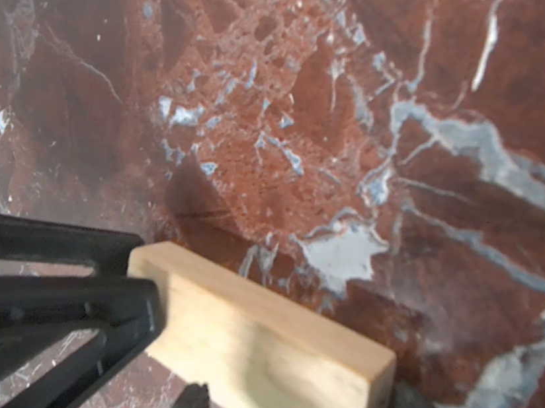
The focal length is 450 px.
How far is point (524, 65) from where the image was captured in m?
0.08

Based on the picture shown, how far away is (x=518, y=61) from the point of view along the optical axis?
0.263ft

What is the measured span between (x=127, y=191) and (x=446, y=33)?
0.364ft

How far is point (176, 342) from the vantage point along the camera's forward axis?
4.84 inches

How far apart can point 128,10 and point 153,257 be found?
7.8 centimetres

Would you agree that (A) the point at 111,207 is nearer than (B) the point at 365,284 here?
No

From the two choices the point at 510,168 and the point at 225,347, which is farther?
the point at 225,347

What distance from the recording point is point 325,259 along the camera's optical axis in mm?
110

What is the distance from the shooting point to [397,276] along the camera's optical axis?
10.0cm

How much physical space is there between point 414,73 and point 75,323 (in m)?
0.09

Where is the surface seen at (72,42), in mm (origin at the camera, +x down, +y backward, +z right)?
(-57, -167, -75)

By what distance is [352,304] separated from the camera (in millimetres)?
107

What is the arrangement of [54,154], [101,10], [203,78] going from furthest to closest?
[54,154], [101,10], [203,78]

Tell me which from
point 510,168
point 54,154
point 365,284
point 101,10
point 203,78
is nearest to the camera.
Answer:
point 510,168

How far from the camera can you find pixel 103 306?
11.4 cm

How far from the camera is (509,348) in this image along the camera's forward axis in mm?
87

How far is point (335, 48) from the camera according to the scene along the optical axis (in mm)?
102

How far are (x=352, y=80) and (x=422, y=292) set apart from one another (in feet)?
0.15

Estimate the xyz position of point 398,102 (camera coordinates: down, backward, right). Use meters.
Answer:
(-0.021, -0.095, 0.028)

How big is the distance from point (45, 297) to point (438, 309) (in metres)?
0.09

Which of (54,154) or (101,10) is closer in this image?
(101,10)

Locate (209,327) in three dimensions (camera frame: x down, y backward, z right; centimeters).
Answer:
(2.8, -11.5, -1.5)
